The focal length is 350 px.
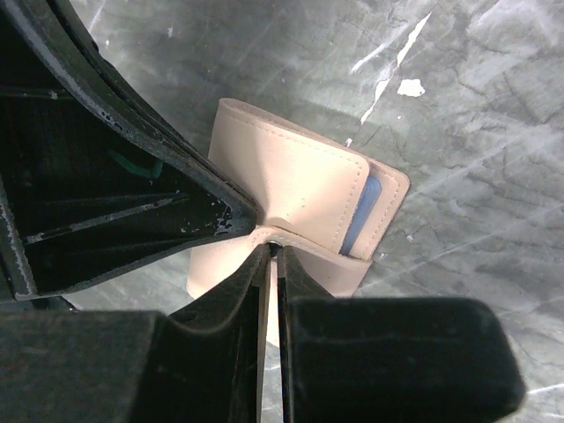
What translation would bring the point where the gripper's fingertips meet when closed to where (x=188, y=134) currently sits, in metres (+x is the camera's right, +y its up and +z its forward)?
(-0.046, 0.053, 0.019)

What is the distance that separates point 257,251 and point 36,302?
0.811ft

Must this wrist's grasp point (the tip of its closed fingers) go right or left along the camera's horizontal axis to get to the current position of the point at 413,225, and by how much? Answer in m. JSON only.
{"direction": "right", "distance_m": 0.055}

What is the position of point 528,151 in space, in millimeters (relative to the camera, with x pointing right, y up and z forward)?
(83, 20, 118)

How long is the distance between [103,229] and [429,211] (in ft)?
0.394

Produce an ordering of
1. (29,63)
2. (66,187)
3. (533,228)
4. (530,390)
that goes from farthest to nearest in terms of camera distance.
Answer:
1. (530,390)
2. (533,228)
3. (66,187)
4. (29,63)

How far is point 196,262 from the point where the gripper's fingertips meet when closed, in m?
0.055

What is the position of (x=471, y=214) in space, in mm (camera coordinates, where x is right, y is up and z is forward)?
(71, -2, 133)

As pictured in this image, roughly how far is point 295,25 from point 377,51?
3.3 cm

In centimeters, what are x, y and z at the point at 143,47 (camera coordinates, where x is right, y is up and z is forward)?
(-6.7, 7.5, 15.9)

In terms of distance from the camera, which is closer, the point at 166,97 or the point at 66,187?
the point at 66,187

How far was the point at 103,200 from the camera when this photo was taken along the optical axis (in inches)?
4.20

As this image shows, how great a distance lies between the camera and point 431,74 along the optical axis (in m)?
0.120

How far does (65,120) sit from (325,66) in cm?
9.0

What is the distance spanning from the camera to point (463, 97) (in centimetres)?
12.0

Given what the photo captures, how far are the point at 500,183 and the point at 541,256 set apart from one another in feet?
0.109

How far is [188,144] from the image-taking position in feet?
0.416

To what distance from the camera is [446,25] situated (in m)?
0.114

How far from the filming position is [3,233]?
8.7 centimetres

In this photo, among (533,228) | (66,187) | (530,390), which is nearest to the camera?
(66,187)

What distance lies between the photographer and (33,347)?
1.25 inches

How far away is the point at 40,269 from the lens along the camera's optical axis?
102 mm

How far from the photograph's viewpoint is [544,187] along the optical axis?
12.0cm

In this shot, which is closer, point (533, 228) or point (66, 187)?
point (66, 187)

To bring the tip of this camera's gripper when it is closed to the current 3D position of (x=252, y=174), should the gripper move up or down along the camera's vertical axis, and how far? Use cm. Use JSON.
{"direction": "up", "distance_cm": 3.1}

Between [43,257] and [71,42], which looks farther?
[43,257]
